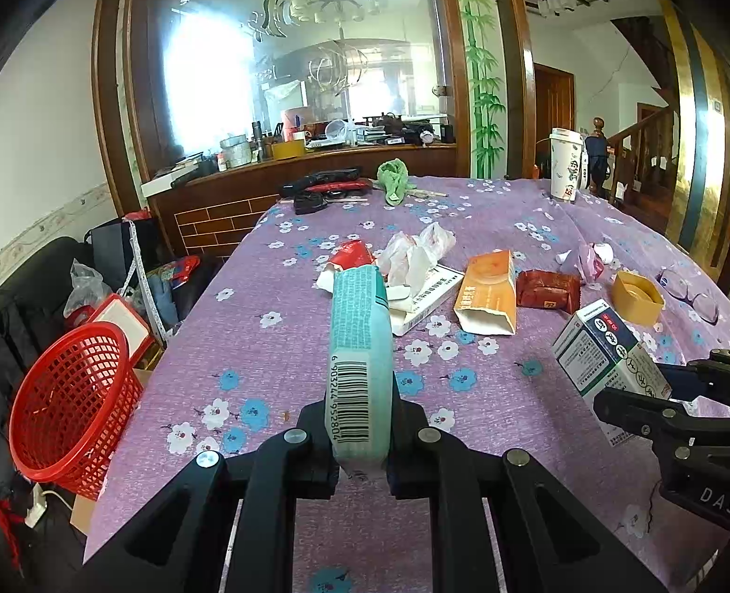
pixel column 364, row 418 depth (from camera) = 76 mm
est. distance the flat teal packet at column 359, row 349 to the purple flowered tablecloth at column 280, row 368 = 154 mm
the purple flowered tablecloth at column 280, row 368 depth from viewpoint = 221 mm
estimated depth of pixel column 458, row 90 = 711 mm
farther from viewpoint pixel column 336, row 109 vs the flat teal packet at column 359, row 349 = Pixel column 336, row 109
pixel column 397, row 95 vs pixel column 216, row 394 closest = Pixel column 216, row 394
